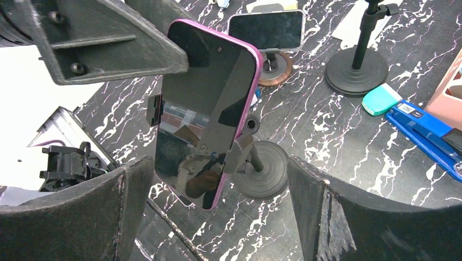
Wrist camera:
Input: If the photo is rotated 90 degrees clockwise, which ends up farther right: the phone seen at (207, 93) or the blue stapler?
Output: the phone
Input: If the photo were mistakenly rotated 180 degrees and then flipped top-to-bottom, which side of centre would the blue stapler be on, right or left?
Output: left
Input: To bring the blue stapler to the middle of the view, should the image content be dragged right or left?
Output: left
Input: If you set aside whichever of the blue stapler and the phone is farther from the camera, is the blue stapler what remains?
Output: no
